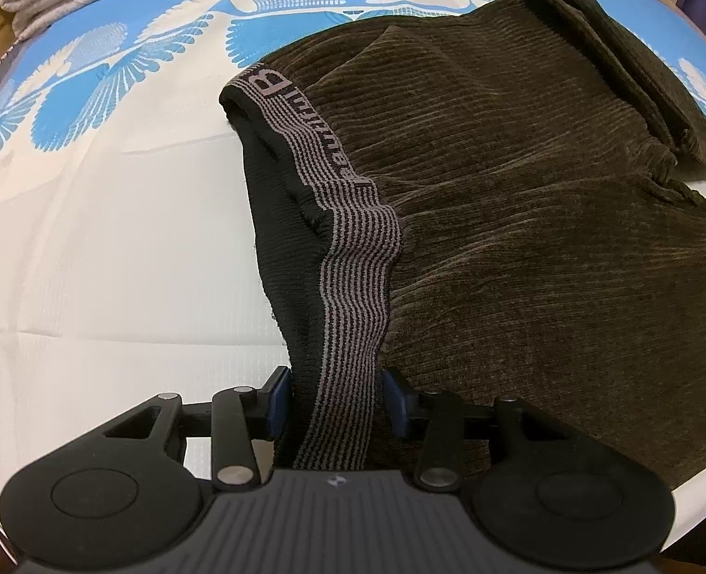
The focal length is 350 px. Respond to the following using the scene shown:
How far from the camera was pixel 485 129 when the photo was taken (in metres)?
0.211

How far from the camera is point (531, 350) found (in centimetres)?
16.0

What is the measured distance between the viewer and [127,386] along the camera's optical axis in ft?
0.578

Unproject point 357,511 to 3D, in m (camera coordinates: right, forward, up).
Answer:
(0.001, 0.051, -0.039)

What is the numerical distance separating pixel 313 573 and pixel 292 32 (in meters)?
0.390

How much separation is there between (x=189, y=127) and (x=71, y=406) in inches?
9.14

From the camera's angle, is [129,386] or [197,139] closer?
[129,386]

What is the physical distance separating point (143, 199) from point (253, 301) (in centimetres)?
12.5

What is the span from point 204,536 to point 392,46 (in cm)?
30.0

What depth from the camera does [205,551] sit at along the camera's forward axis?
0.124ft

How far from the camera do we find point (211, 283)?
19.6 centimetres

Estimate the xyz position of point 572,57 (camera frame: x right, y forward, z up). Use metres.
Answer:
(0.240, 0.254, 0.247)

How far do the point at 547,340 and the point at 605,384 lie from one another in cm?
5.6

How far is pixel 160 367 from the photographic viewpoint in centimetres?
18.0

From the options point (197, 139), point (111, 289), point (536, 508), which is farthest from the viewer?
point (197, 139)

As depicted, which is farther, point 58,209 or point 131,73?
point 131,73

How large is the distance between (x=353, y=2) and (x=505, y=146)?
0.273 m

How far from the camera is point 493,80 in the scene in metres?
0.232

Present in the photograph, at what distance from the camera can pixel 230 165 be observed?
0.224 meters

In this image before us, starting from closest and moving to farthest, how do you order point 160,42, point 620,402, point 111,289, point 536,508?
point 536,508 → point 620,402 → point 111,289 → point 160,42

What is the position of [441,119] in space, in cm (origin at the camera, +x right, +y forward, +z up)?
(6.2, 21.3, 11.4)

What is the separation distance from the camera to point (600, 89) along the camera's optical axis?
0.238 meters

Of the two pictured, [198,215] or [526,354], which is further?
[198,215]
